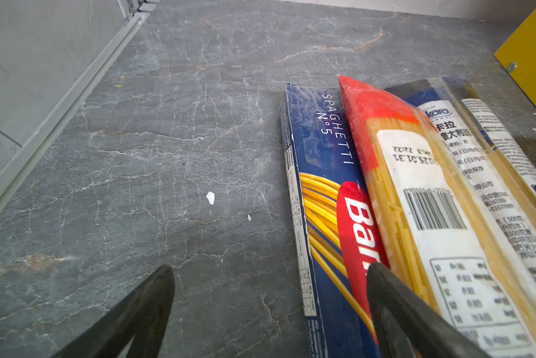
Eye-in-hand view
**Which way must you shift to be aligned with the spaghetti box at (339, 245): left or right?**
right

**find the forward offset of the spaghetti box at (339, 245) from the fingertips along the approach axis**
22 mm

